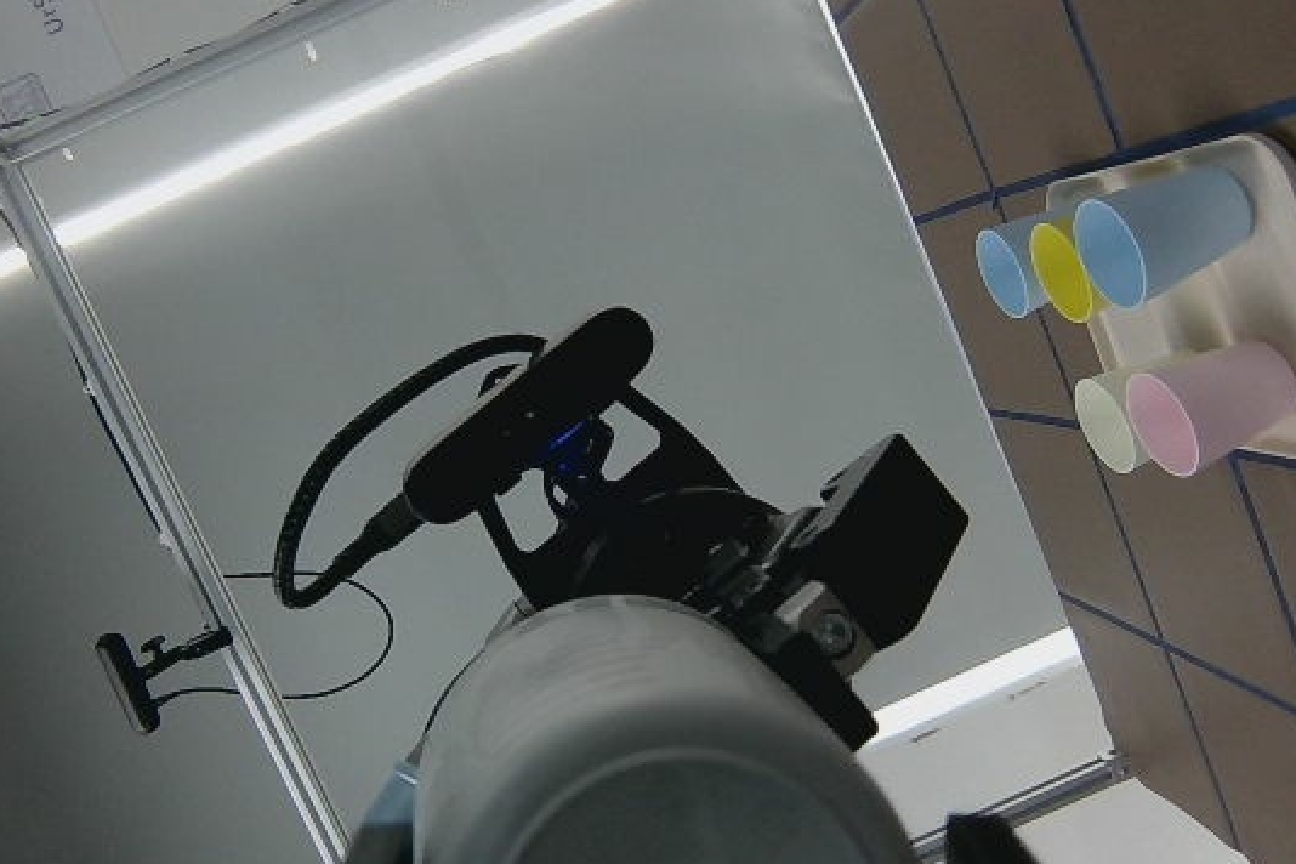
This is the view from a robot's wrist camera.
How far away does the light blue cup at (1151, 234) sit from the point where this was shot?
699 millimetres from the camera.
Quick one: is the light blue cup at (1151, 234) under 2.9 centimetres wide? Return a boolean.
False
